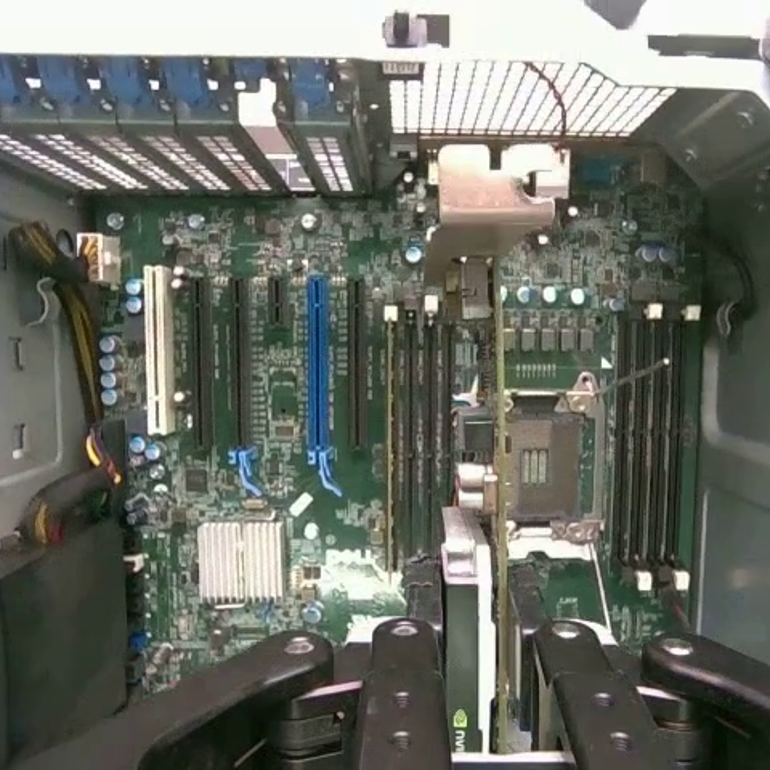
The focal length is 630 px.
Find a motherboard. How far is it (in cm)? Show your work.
Position in the image: (299, 392)
Edges: (128, 445), (699, 396)
Span in pixels = sqrt((699 - 128)^2 + (445 - 396)^2) = 573 px
Physical span ≈ 30.9 cm
Distance from the camera = focal length * physical span / span in pixels = 630 * 30.9 / 573 = 34.0 cm
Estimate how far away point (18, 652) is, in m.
0.235
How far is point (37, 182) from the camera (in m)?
0.288
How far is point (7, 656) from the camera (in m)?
0.229
